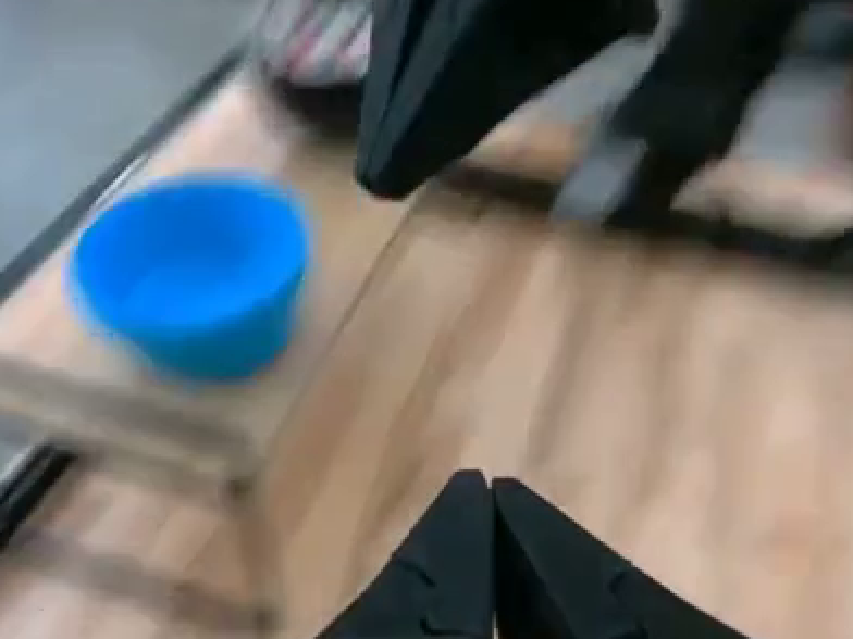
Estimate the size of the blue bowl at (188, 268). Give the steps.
Real size ~ 11.8 cm
Edges: (76, 247), (297, 294)
Apparent size = sqrt((297 - 76)**2 + (294 - 247)**2) = 226 px
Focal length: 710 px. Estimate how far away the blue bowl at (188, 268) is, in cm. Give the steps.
Distance from the camera = focal length * real size / apparent size = 710 * 11.8 / 226 = 37.1 cm
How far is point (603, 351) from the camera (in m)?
0.64
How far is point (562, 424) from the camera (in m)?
0.59
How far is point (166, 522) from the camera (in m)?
0.52
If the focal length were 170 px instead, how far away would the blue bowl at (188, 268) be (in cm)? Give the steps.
Distance from the camera = focal length * real size / apparent size = 170 * 11.8 / 226 = 8.9 cm
